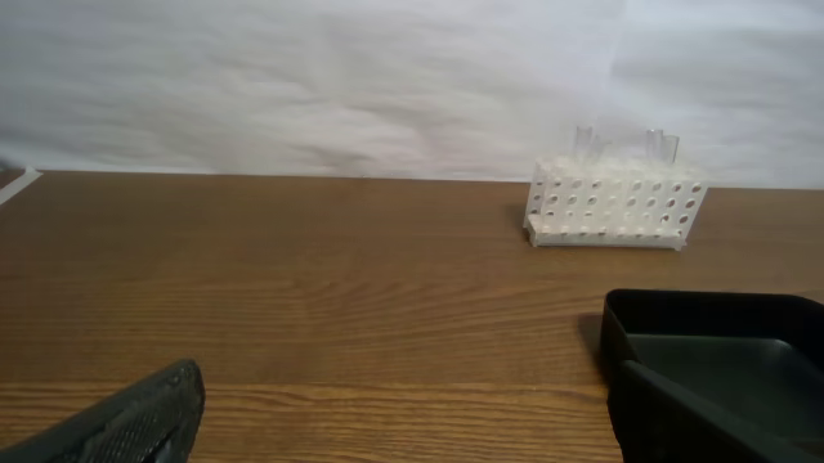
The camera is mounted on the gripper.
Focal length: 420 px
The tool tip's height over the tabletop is 17.2 cm.
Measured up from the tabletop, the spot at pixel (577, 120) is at 9.8 cm.
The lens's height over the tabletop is 25.2 cm.
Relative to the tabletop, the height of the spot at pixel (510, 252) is 0.0 cm.
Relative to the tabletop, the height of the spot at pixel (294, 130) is 7.2 cm.
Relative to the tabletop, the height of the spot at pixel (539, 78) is 15.4 cm.
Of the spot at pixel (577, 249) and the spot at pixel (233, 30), the spot at pixel (233, 30) is higher.
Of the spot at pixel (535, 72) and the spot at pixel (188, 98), the spot at pixel (535, 72) is higher.
